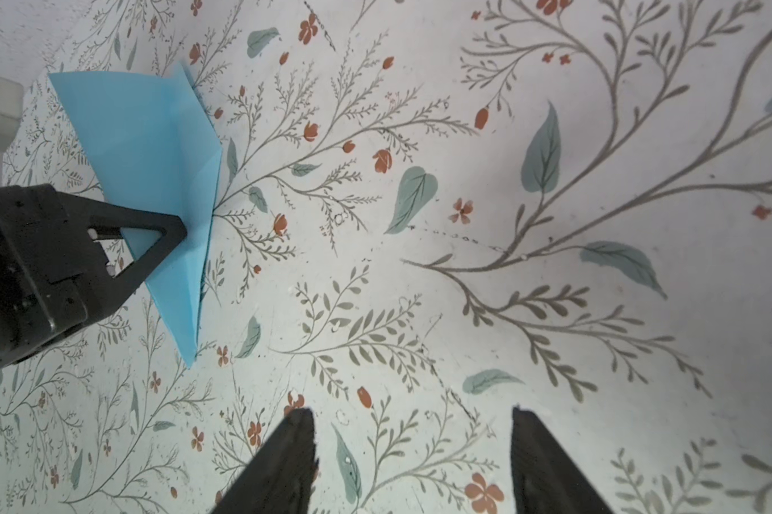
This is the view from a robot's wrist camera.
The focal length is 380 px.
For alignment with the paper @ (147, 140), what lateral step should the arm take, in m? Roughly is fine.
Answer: 0.19 meters to the left
